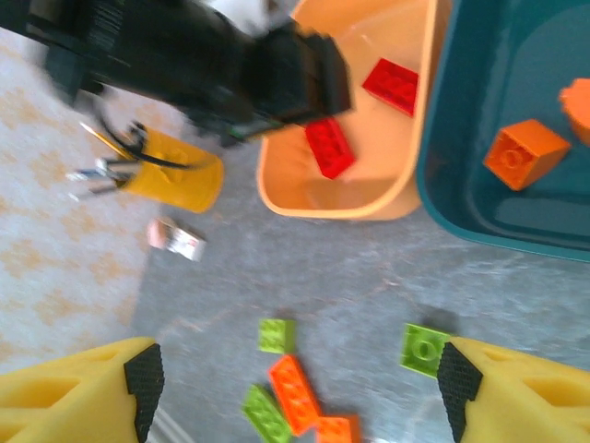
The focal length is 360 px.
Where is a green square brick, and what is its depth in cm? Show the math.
Position in the image: (277, 334)
Edges: (275, 353), (277, 318)
Apparent size = √((277 − 275)² + (353 − 318)²) = 35 px
True size ≈ 3.3 cm
Distance = focal length × true size / apparent size = 360 × 3.3 / 35 = 33.9 cm
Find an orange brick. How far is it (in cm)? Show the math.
Position in the image: (525, 152)
Edges: (500, 130), (546, 172)
Apparent size = √((546 − 500)² + (172 − 130)²) = 62 px
True size ≈ 4.3 cm
Distance = focal length × true size / apparent size = 360 × 4.3 / 62 = 25.0 cm
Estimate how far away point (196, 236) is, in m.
0.521
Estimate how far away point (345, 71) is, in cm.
26.1
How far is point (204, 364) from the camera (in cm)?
44.8
